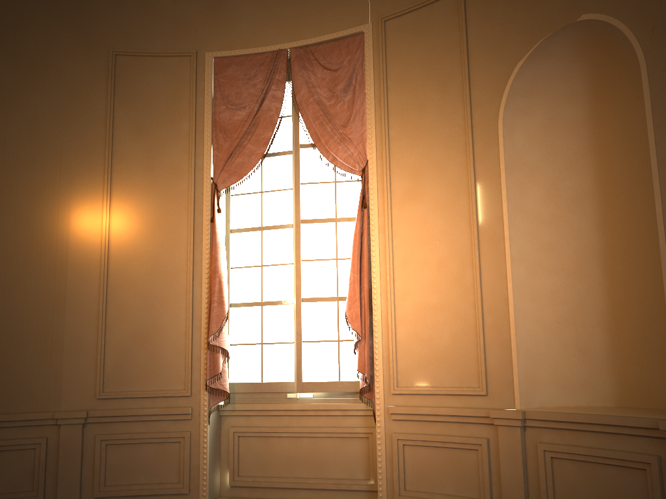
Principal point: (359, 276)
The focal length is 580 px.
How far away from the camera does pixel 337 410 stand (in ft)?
14.3

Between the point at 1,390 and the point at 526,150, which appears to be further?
the point at 1,390

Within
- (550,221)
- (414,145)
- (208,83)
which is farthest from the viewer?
(208,83)

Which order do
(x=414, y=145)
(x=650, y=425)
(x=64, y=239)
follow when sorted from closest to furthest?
1. (x=650, y=425)
2. (x=414, y=145)
3. (x=64, y=239)

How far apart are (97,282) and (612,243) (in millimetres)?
3710

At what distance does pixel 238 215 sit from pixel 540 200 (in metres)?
2.44

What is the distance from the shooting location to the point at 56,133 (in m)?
4.54

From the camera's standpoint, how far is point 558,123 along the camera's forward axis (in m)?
3.80

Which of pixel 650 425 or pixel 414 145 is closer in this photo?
pixel 650 425

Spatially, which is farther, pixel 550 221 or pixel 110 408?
pixel 110 408

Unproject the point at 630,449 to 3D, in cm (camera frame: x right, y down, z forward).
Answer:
(138, 89, 294)

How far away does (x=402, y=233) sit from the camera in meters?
4.09

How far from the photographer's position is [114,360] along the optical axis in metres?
4.39

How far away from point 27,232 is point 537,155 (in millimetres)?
3763

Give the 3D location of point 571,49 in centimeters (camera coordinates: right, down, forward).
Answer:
(132, -141, 360)

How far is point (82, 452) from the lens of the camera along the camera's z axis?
426cm

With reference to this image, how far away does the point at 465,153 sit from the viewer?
3870 millimetres

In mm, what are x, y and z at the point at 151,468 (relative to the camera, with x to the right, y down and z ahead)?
(-1551, 1435, 4306)

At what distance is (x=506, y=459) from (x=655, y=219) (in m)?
1.63

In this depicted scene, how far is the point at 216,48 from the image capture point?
15.7 ft

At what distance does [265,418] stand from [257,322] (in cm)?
76

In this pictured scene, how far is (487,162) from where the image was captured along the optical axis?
375cm

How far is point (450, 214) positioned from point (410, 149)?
1.97ft
